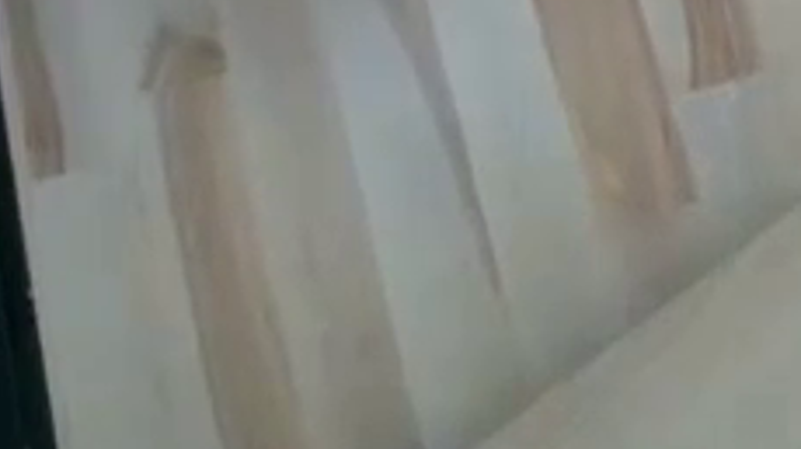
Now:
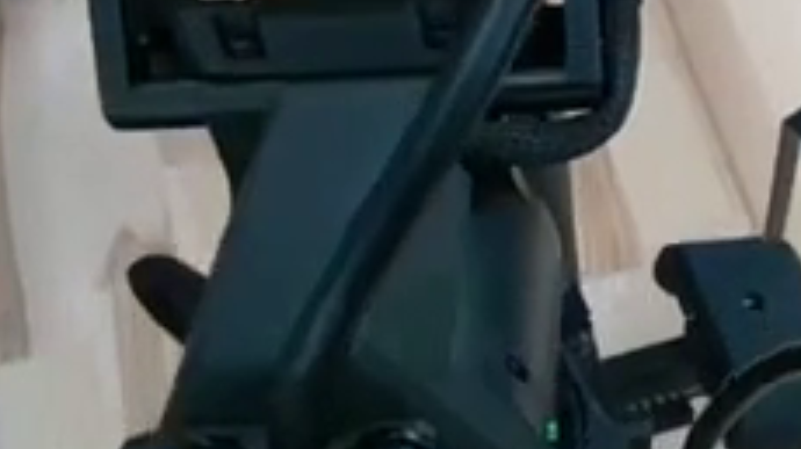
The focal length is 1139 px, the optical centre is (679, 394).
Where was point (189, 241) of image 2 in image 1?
[236, 38]
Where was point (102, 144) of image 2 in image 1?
out of view
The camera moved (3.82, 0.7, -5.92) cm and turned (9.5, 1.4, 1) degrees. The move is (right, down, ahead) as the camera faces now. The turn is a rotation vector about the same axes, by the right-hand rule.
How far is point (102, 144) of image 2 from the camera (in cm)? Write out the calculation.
In image 1: out of view, so can't triangulate
Estimated depth ≈ 58.3 cm
